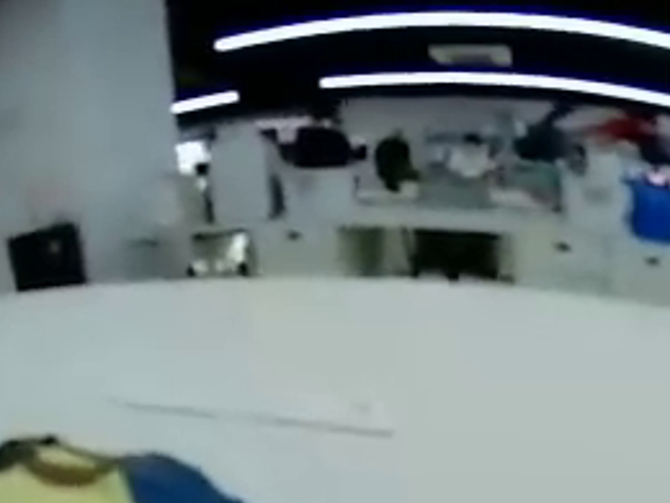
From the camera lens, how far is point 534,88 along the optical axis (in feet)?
20.540

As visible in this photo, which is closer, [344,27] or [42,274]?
[42,274]

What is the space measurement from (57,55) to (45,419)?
9.360 ft

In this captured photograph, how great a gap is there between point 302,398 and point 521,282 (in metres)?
1.901

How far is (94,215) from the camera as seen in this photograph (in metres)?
2.829

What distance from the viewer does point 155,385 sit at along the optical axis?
0.576 metres

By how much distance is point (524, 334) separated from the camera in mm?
732

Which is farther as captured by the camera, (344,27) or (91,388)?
(344,27)

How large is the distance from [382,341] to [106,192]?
264.7 centimetres

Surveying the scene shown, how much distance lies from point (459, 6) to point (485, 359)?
15.297 feet

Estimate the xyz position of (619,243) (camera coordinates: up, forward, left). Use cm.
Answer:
(12.4, 209.0, -118.6)

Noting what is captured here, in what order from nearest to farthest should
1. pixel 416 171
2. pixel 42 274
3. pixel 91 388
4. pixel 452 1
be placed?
1. pixel 91 388
2. pixel 42 274
3. pixel 452 1
4. pixel 416 171

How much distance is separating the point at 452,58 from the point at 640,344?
607.1cm

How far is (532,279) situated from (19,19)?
10.237 ft

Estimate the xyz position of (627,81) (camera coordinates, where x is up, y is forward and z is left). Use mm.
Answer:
(2418, 5872, -3548)

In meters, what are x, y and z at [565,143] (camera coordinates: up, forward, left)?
(1.523, 6.252, -2.790)

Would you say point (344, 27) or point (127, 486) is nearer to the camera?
point (127, 486)

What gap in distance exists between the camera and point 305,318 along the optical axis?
822 millimetres

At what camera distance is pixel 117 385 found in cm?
58.2

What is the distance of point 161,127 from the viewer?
342.8cm

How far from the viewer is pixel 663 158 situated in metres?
4.452

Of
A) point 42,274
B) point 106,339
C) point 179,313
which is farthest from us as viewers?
point 42,274

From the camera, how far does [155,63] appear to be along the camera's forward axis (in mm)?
3408
